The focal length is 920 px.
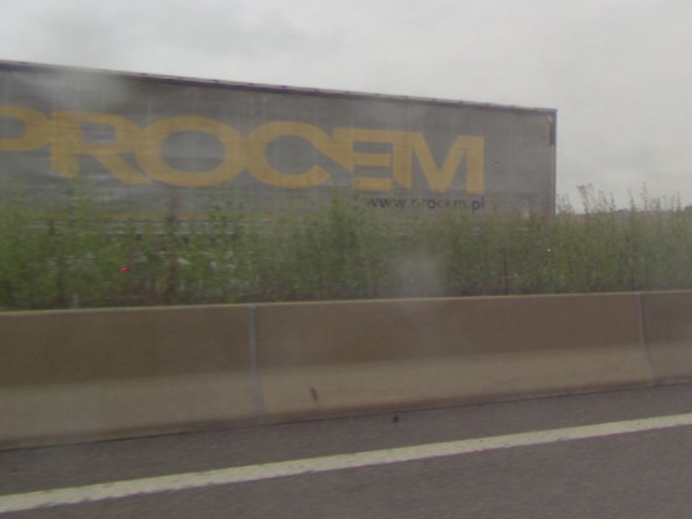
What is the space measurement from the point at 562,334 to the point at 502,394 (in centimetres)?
82

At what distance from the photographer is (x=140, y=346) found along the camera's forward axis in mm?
6656

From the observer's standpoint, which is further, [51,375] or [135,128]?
[135,128]

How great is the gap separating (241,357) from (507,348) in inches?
85.1

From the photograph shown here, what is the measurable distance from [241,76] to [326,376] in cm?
1212

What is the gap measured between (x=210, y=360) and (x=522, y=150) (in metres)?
14.9

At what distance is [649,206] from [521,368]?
327cm

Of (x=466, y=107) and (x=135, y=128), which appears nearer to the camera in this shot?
(x=135, y=128)

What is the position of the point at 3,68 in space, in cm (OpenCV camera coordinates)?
(-570, -315, 1683)

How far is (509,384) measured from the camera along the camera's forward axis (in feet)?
24.1

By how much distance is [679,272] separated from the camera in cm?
895

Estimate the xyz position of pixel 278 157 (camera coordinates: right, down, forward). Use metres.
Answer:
(-1.28, -1.93, 18.55)

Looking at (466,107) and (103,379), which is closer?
(103,379)

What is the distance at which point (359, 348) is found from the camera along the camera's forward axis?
7177 mm

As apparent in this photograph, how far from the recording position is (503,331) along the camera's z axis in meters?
7.60

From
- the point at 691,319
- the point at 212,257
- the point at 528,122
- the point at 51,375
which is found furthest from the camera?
the point at 528,122

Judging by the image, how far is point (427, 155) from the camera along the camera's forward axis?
1968cm

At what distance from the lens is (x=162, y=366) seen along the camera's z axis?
22.0 ft

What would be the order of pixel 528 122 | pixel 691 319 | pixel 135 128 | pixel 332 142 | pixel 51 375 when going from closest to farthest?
pixel 51 375
pixel 691 319
pixel 135 128
pixel 332 142
pixel 528 122

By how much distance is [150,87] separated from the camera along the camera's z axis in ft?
58.0

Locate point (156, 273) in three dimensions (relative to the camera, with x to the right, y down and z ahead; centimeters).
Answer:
(-147, 10, 776)

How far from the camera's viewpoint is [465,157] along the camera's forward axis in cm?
2006

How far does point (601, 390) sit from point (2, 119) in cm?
1268
